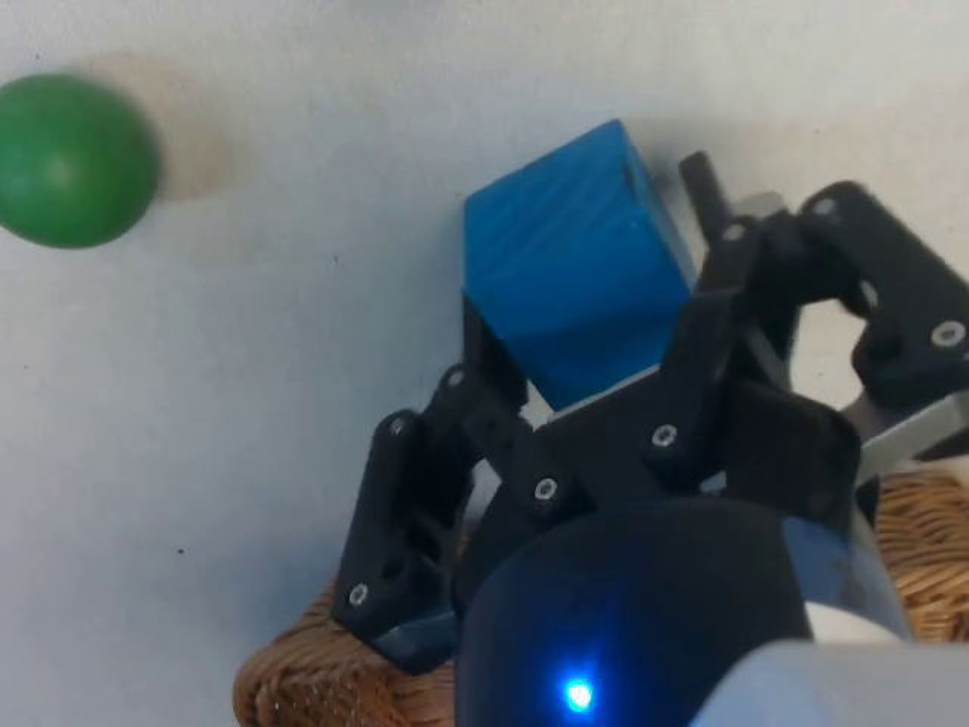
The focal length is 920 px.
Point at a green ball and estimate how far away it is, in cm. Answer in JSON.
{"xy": [79, 152], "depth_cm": 21.7}
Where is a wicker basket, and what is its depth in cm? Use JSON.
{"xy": [314, 677], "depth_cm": 29.9}
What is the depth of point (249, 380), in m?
0.31
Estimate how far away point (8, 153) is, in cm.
21.4
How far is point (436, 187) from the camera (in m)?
0.26
